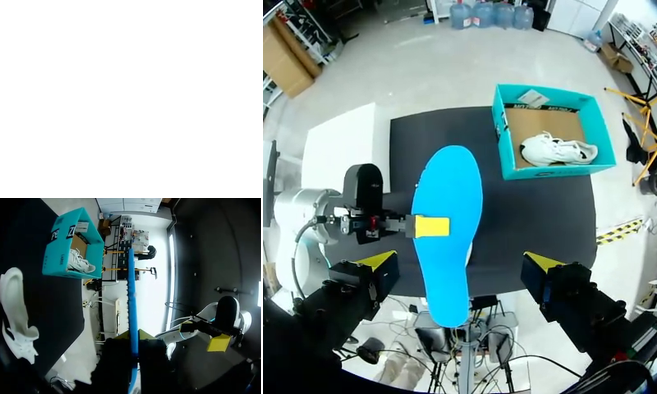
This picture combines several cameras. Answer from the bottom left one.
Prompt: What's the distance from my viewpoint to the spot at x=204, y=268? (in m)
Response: 2.164 m

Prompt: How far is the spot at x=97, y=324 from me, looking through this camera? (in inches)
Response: 119.7 in

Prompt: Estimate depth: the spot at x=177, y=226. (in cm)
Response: 252.1 cm

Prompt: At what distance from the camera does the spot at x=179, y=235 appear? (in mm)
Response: 2604 mm

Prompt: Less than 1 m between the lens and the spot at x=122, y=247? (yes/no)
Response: no

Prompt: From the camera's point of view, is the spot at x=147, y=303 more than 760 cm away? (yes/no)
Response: no

